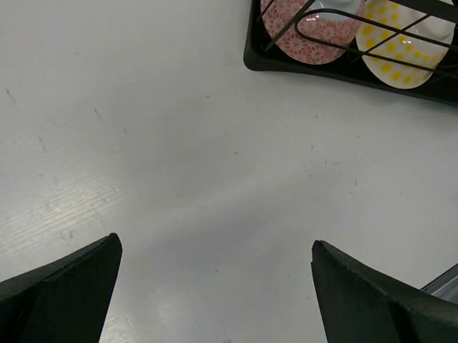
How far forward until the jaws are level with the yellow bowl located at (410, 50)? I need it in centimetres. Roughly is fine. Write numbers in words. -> twenty-eight centimetres
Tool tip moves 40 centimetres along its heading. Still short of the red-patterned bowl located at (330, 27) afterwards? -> no
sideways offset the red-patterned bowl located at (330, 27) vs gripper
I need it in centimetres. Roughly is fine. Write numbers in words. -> right: ten centimetres
